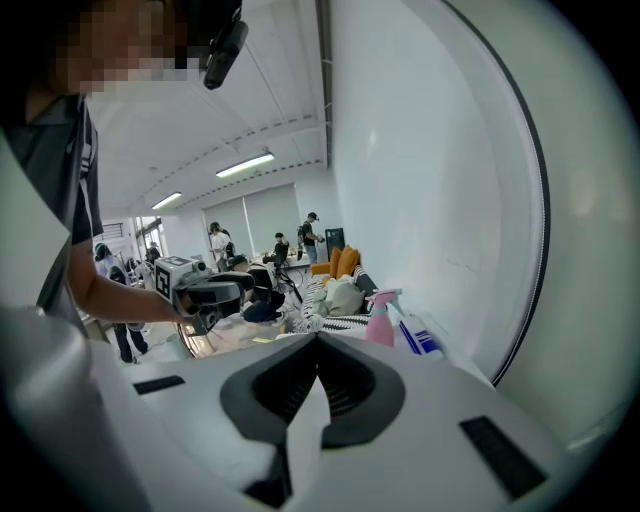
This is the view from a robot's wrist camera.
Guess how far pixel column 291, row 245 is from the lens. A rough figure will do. 3.88 metres
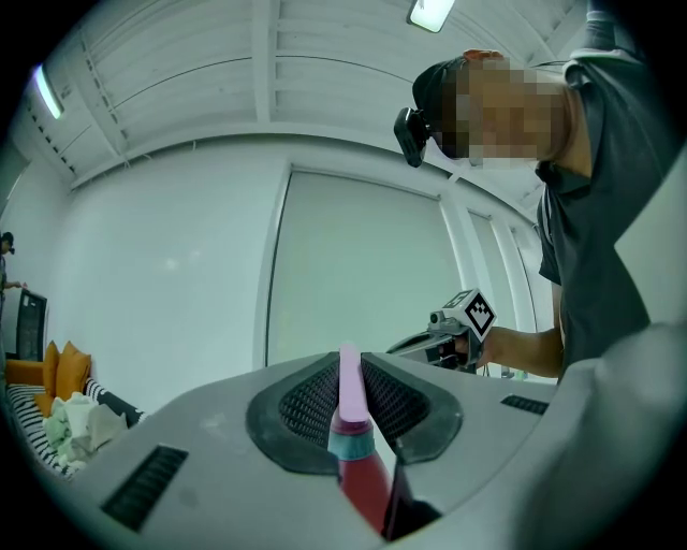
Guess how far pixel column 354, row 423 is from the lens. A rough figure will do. 0.07 metres
